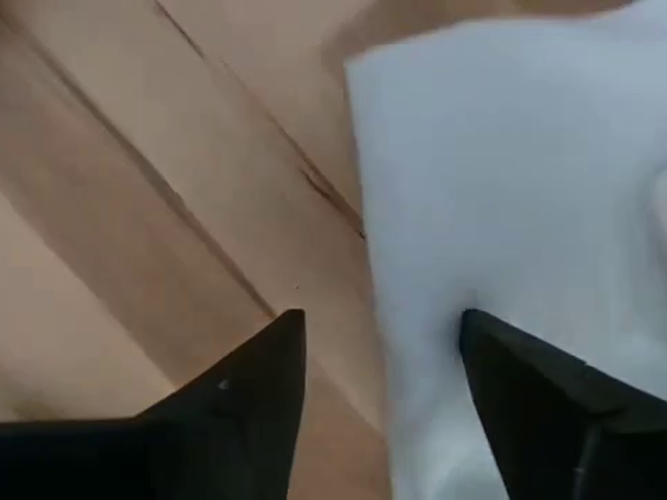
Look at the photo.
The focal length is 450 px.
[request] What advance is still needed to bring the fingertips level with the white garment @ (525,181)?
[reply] 0.5 inches.
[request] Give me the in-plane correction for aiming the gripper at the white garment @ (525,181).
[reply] Right by 1.2 inches and up by 1.3 inches.
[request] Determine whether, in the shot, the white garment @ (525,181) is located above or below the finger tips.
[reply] Above.
